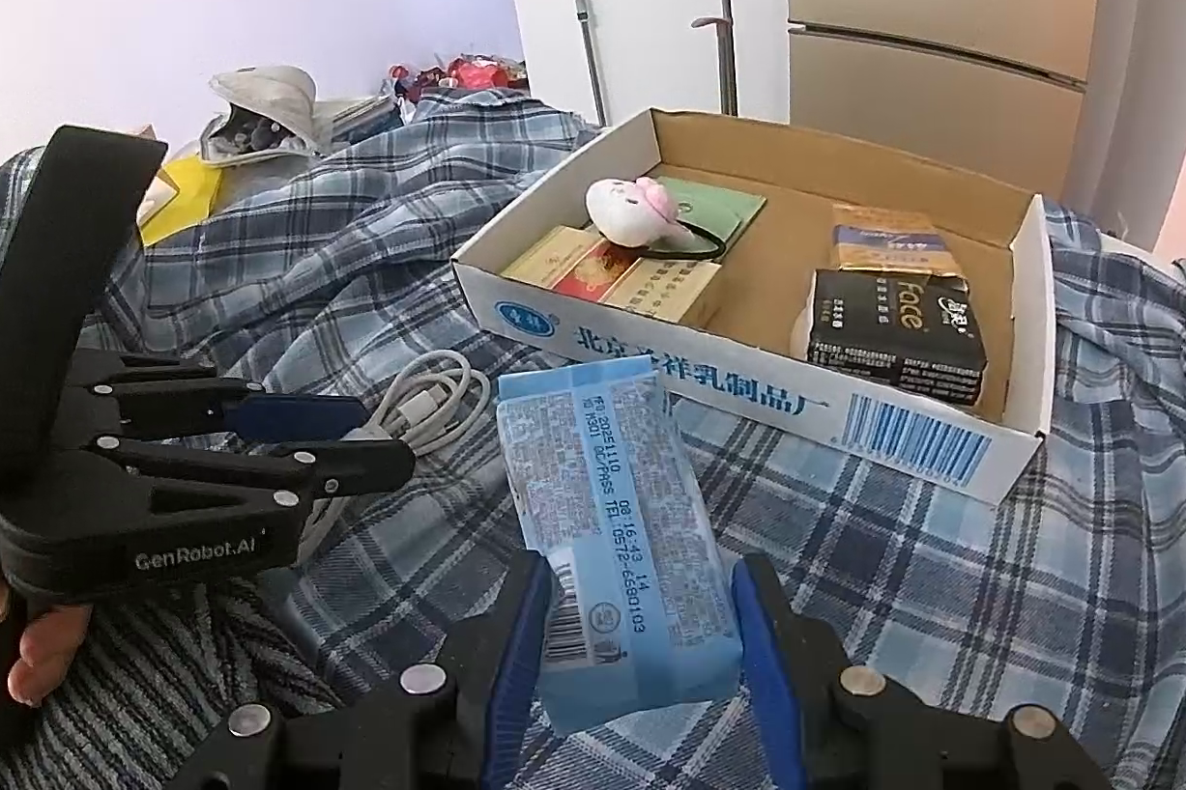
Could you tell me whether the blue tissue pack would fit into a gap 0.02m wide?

No

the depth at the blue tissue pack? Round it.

0.12m

